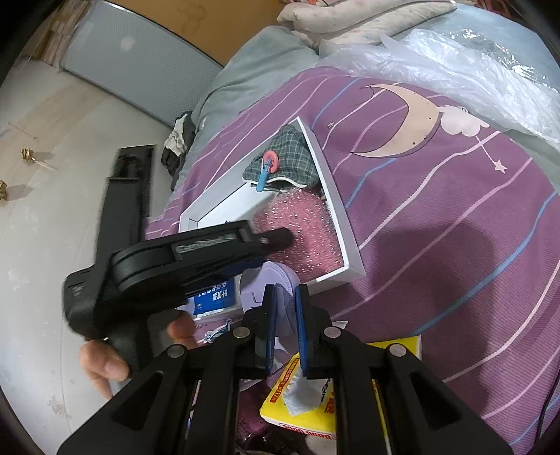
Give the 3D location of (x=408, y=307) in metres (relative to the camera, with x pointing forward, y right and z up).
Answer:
(0.122, 0.084, -0.049)

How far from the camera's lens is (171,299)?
0.10 metres

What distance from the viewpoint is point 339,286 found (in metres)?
0.17

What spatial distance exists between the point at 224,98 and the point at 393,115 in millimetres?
598

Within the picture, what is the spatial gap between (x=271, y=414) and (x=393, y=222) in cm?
16.5

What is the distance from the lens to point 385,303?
13.7cm

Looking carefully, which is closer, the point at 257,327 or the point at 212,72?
the point at 257,327

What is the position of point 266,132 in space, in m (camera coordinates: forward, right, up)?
(0.292, -0.028, 0.152)

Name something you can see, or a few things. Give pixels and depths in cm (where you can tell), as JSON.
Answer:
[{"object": "yellow packet", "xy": [315, 412], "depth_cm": 9.3}, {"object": "floor", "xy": [46, 147]}, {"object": "lilac paper-like packet", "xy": [283, 280], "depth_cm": 11.6}, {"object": "sponge", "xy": [300, 230], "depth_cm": 19.7}, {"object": "cloth", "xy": [294, 157], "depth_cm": 19.8}]

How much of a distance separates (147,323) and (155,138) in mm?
1066

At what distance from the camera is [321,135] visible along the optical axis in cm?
23.5

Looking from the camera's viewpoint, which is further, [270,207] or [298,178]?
[270,207]

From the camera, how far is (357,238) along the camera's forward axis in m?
0.17

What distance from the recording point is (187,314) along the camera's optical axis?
123 millimetres

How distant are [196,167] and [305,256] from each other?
0.33 m

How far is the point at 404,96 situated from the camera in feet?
0.55

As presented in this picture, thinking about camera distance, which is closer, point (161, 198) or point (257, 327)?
point (257, 327)

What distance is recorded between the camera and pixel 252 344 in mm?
75
